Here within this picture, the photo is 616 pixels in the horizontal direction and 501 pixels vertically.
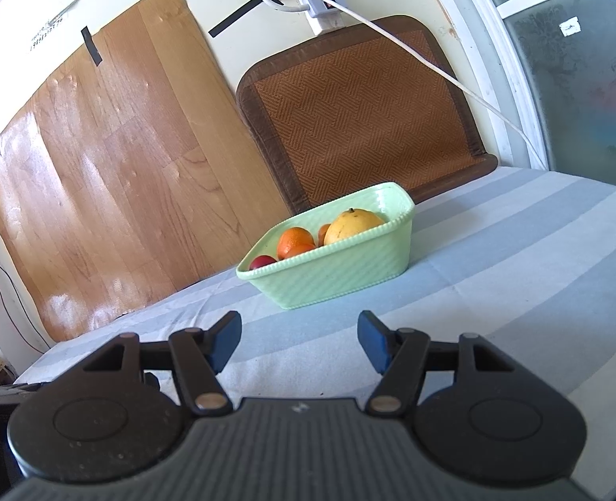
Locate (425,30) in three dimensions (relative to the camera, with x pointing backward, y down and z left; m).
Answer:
(-0.392, -0.395, -0.217)

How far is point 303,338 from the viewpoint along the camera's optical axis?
0.729ft

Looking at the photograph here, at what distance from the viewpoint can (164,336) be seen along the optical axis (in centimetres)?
33.5

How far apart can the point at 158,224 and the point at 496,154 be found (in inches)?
26.40

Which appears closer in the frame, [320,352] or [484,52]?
[320,352]

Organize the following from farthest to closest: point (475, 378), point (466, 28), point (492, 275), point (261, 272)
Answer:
1. point (466, 28)
2. point (261, 272)
3. point (492, 275)
4. point (475, 378)

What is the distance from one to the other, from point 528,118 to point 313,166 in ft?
1.284

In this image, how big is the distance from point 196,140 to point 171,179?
0.086 meters

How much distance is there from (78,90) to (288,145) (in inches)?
18.11

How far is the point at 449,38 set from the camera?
407 mm

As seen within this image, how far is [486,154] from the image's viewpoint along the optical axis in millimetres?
457

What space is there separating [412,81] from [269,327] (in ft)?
1.475

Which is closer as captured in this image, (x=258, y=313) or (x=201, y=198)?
(x=258, y=313)

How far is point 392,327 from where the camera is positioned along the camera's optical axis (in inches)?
7.41

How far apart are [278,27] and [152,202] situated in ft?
1.279

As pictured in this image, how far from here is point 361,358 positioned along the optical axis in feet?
0.576

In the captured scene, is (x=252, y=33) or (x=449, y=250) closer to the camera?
(x=449, y=250)

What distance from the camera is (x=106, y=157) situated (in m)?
0.453

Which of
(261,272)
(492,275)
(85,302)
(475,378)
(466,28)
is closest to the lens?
(475,378)

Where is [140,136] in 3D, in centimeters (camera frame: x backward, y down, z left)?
(-44.6, -20.7, 30.4)

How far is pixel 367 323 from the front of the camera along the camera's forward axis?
0.116 metres

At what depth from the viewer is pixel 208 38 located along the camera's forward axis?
15.69 inches

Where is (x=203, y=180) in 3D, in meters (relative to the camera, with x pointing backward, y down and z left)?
(-0.481, -0.122, 0.182)
